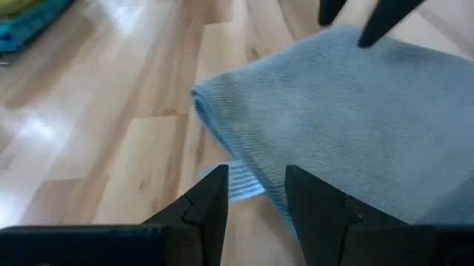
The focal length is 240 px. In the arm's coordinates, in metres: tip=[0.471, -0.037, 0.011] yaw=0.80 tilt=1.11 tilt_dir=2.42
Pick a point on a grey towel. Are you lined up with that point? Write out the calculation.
Grey towel: pixel (397, 141)
Going straight down, the gripper lands at: (262, 199)
Error right in the picture ≈ 0.078 m
Error up in the picture ≈ 0.029 m
Picture right, in the arm's axes = (cos(yaw), sin(yaw)) = (cos(0.80), sin(0.80)) = (0.697, 0.717)
Picture up, in the arm's axes = (-sin(yaw), cos(yaw)) = (-0.717, 0.697)
Move = error right × picture right + error up × picture up = 0.078 × (0.697, 0.717) + 0.029 × (-0.717, 0.697) = (0.034, 0.076) m
Goal = tip + move = (0.471, -0.037) + (0.034, 0.076) = (0.505, 0.039) m
Distance to move = √(0.034² + 0.076²) = 0.083 m
Lined up (within 0.02 m)? 0.083 ≥ 0.02, so no
